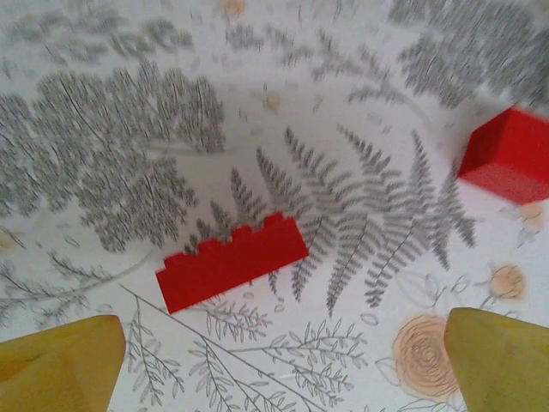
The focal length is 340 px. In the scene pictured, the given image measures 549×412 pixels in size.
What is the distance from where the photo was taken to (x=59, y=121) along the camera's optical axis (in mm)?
183

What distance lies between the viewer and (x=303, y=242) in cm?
14.7

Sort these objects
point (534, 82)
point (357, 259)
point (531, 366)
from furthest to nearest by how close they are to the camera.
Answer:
point (534, 82) > point (357, 259) > point (531, 366)

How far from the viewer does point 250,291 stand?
17.1cm

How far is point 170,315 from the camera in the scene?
0.547 feet

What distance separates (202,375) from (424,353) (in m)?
0.11

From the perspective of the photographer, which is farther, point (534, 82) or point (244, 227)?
point (534, 82)

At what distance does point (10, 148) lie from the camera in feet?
0.59

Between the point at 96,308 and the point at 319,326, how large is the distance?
112 millimetres

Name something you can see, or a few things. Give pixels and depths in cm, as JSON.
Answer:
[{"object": "worktop", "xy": [129, 129], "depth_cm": 18.4}, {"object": "red brick", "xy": [231, 262], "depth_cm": 14.5}]

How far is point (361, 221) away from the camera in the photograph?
180mm

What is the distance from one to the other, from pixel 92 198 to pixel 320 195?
12.2 cm

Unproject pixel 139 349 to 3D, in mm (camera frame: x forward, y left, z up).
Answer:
(163, 68, -70)

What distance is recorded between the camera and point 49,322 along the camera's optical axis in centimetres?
16.4

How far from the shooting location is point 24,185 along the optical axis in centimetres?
17.6

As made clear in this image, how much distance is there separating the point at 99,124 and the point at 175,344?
0.12 metres

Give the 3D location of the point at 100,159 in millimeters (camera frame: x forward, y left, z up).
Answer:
(180, 96, 26)

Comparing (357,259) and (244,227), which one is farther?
(357,259)
